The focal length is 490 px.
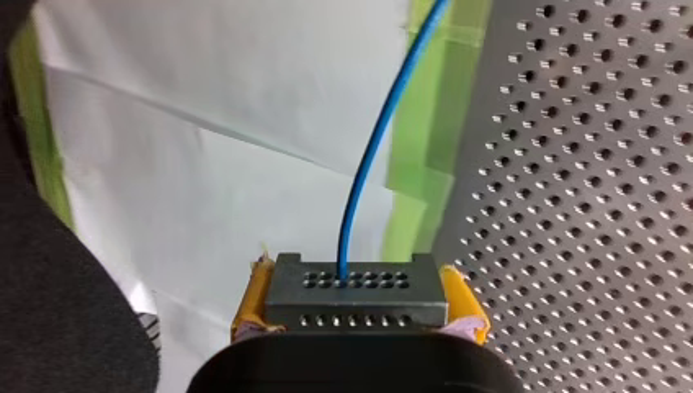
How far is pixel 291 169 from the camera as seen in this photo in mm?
426

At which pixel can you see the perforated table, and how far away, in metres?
(589, 203), 0.340 metres

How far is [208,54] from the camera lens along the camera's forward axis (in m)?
0.41

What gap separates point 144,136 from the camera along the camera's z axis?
0.48m

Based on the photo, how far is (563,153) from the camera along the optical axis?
1.091 ft

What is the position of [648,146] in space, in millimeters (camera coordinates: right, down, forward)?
(189, -40, 312)

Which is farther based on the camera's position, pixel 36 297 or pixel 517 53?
pixel 36 297

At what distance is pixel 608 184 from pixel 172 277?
456mm

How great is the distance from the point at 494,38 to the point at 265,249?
0.921 ft

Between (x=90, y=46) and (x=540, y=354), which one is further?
(x=90, y=46)

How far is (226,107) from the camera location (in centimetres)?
42.7

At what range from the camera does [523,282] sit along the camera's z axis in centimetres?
38.2

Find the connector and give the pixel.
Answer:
[357,290]

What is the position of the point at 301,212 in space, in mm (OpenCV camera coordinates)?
(-42, 2, 443)

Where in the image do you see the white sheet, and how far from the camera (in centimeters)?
(203,164), 46.5 centimeters

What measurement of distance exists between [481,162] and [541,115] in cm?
5.2

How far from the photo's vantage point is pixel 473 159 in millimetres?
358

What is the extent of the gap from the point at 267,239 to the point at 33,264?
0.28 metres

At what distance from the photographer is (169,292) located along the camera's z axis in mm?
588

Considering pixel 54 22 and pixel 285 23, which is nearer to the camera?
pixel 285 23
